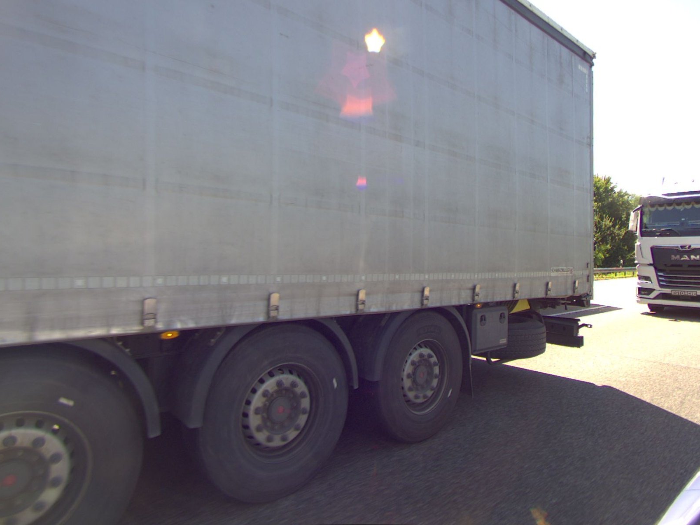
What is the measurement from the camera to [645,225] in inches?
469

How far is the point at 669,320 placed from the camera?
1017 cm

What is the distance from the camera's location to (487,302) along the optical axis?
4345 mm

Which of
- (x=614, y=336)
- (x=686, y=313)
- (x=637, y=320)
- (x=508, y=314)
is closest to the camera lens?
(x=508, y=314)

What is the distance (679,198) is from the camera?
11.3m

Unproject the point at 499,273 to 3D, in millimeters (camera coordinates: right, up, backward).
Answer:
(1370, -96, -3920)

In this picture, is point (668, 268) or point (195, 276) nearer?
point (195, 276)

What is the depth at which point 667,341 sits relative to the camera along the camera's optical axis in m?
7.49

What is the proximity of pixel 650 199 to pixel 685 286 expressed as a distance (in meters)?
2.44

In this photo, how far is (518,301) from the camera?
208 inches

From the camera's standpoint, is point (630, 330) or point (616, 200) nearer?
point (630, 330)

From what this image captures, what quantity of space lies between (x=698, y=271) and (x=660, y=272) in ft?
2.89

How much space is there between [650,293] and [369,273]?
12.1 meters

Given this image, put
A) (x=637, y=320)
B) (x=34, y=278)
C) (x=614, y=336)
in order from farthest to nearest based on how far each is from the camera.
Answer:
(x=637, y=320), (x=614, y=336), (x=34, y=278)

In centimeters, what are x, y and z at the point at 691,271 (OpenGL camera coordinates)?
(885, -23, -1098)

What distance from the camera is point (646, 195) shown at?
11.9 meters

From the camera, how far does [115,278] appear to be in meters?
1.91

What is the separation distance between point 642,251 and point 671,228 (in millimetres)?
887

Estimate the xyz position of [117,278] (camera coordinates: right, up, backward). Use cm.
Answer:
(-101, -7, -192)

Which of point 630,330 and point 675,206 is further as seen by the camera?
point 675,206

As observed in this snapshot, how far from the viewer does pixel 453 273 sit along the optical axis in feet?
11.2

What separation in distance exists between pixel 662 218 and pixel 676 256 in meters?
1.85

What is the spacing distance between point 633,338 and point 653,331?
3.89ft
